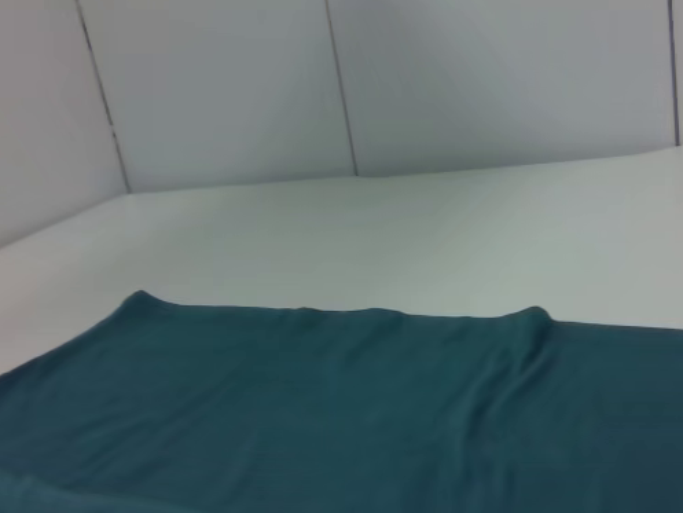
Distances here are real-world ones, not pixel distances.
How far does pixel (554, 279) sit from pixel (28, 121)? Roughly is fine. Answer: 75 cm.
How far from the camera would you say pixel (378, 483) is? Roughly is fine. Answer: 41 cm.
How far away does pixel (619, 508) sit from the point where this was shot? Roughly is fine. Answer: 36 cm.
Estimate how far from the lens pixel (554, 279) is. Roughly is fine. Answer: 62 cm.
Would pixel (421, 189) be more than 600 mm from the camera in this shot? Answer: Yes.
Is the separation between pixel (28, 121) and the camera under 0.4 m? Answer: No.
